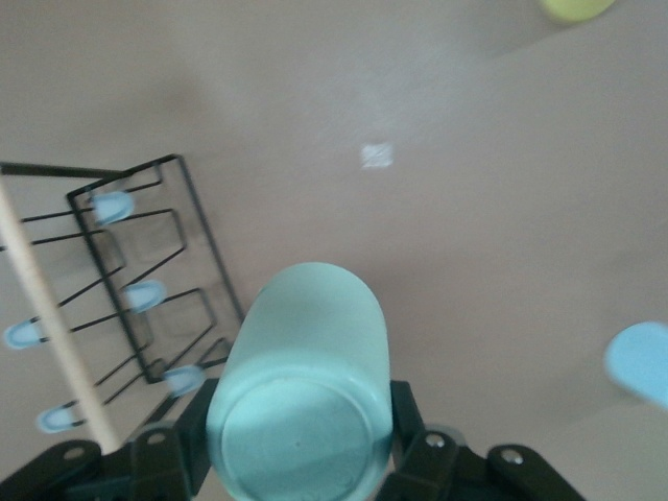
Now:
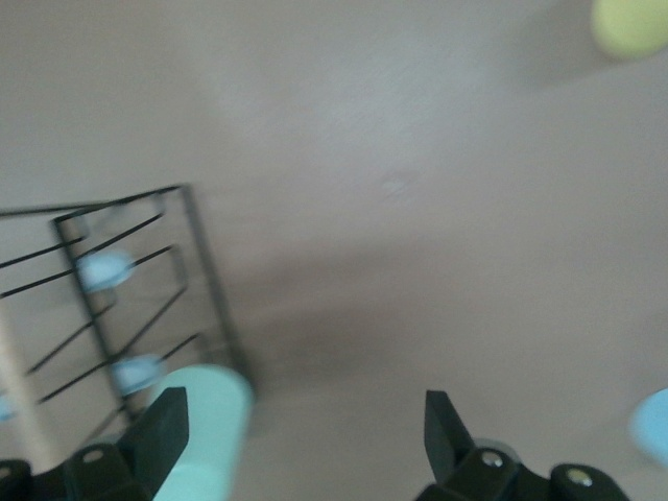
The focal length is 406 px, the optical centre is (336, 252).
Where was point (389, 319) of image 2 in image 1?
[372, 270]
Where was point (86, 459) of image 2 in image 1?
on the gripper
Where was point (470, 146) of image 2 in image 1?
[436, 106]
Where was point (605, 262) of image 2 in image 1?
[568, 207]
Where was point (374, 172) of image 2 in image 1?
[350, 134]
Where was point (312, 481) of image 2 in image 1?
hidden
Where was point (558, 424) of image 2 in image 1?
[535, 363]
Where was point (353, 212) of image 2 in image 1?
[333, 171]
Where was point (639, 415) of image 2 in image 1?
[609, 351]
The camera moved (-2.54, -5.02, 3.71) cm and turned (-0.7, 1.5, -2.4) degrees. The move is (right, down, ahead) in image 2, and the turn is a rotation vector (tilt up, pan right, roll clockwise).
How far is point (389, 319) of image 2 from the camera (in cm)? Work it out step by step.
Match in image 1: (372, 270)
Lens distortion: small
With the camera's turn undone = (372, 270) rotated by (0.7, -1.5, 2.4) degrees = (361, 266)
Disparity in y = 266 − 319 = -53 px
Pixels from centre = 266 − 252 = 14 px
Depth = (focal length × move down − pixels from centre × move ahead) / disparity = (406 × (-5.02) − 14 × 3.71) / (-53) = (-2038.12 − 51.94) / (-53) = -2090.06 / (-53) = 39.4 cm
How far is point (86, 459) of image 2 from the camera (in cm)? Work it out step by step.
Match in image 1: it moves with the camera, so can't triangulate
Estimated depth ≈ 10.3 cm
